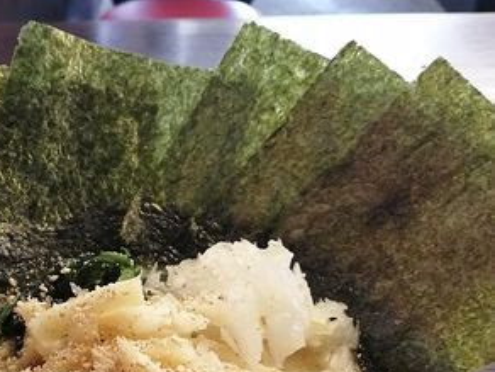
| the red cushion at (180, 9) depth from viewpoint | 8 ft |
